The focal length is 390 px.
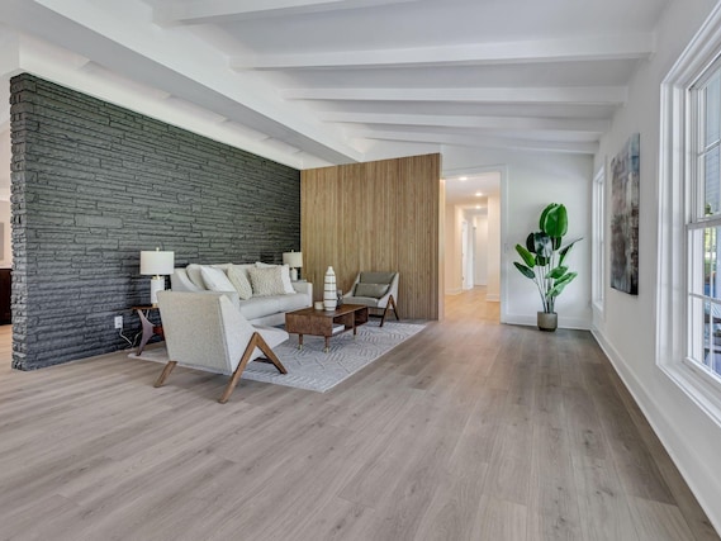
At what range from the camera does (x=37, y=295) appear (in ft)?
11.8

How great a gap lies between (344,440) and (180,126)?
455cm

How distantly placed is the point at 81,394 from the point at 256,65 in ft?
10.5

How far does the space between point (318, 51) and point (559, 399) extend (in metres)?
3.45

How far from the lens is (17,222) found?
3.55 m

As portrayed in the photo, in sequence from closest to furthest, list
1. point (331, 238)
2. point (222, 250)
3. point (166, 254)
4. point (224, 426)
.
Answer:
1. point (224, 426)
2. point (166, 254)
3. point (222, 250)
4. point (331, 238)

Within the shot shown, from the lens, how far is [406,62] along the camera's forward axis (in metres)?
3.20

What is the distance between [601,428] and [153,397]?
308 centimetres

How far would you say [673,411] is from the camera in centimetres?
214

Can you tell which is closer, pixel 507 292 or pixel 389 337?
pixel 389 337

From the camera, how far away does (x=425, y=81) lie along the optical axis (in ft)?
12.3

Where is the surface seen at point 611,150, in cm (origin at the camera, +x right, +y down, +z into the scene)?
(255, -122, 398)

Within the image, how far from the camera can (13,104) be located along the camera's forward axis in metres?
3.56

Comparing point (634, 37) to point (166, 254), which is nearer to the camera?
point (634, 37)

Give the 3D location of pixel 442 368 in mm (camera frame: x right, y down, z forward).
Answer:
(781, 930, 3706)

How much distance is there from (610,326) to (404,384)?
248 centimetres

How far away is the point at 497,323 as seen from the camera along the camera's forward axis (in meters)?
6.12

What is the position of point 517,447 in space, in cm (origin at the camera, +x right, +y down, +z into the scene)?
(87, 98, 216)

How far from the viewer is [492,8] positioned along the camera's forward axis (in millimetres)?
2575

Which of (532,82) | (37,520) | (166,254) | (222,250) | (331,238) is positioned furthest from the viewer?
(331,238)

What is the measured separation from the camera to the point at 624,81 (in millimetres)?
3228

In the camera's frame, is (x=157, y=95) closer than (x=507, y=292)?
Yes

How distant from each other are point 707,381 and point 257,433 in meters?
2.39
